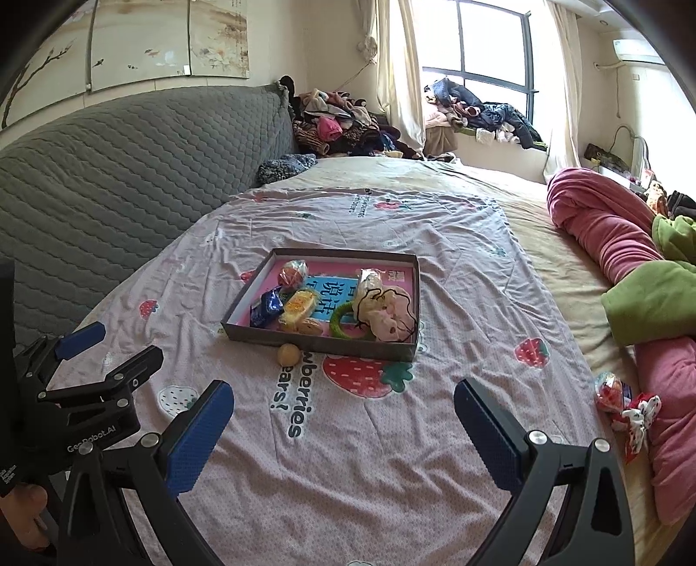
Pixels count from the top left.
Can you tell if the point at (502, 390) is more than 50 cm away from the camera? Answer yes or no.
no
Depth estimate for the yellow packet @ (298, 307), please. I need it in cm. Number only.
42.0
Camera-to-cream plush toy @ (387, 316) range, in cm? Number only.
35.7
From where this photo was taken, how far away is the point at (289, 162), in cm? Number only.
127.4
